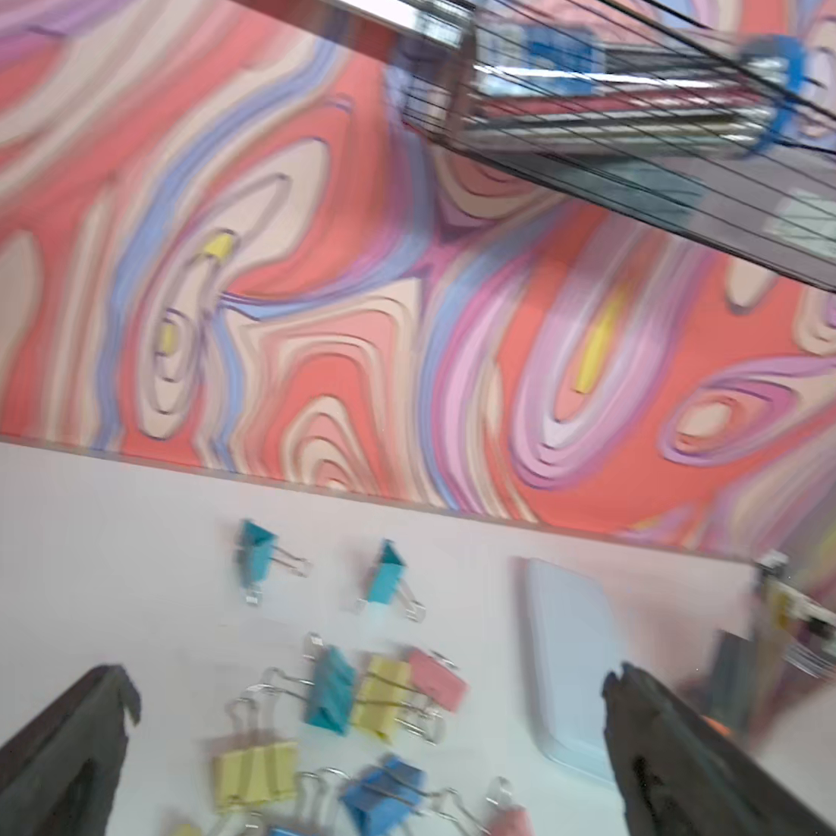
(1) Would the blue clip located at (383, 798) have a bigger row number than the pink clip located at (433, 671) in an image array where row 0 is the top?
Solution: Yes
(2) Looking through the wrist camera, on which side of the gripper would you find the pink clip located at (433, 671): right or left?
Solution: Right
